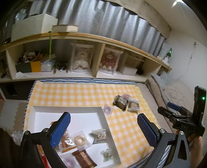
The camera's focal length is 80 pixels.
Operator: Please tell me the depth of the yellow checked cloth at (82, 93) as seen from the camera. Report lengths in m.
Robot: Roughly 0.429 m.
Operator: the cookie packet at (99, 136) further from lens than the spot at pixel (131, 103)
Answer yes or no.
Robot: No.
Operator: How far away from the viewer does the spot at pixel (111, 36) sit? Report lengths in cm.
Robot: It's roughly 64.0 cm from the lens.
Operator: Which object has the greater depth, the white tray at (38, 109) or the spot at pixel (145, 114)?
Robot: The spot at pixel (145, 114) is further.
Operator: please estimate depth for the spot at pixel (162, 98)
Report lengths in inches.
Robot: It's about 23.8 in away.
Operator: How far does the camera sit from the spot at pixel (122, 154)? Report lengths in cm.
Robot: The depth is 25.8 cm.
